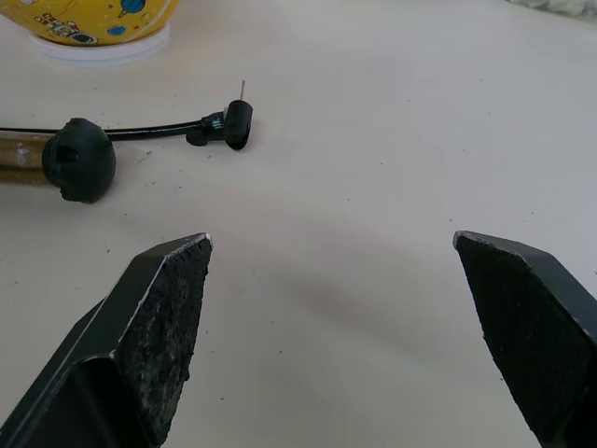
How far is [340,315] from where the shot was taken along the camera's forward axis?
156 millimetres

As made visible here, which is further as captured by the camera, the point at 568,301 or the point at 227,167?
the point at 227,167

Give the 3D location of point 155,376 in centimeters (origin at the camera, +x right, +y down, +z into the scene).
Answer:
(-2.6, 2.9, 6.6)

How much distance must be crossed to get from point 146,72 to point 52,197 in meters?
0.141

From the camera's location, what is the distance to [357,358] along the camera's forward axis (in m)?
0.139

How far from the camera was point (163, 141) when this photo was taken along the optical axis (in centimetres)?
23.4

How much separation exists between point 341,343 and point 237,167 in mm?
122

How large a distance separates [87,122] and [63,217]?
5.1cm

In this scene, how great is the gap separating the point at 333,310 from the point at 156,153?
148 millimetres

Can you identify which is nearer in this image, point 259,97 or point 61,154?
point 61,154

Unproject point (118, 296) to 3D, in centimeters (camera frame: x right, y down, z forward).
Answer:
(-3.2, 1.4, 6.4)

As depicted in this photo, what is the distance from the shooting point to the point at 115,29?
0.908ft

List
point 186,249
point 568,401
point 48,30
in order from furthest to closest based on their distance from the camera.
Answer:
point 48,30
point 186,249
point 568,401

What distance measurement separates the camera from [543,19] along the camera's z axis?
41.0 cm

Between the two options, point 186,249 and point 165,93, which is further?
point 165,93

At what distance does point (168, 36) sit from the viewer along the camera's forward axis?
0.337 metres

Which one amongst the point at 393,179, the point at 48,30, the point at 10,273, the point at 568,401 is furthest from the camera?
the point at 48,30

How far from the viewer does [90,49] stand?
0.951ft

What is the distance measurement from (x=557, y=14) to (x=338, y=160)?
396mm

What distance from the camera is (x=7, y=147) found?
18.0cm

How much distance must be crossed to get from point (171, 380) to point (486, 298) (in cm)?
7.3

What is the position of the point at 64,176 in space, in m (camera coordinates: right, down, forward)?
(-0.115, -0.021, 0.177)

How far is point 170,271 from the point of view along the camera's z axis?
0.243 ft
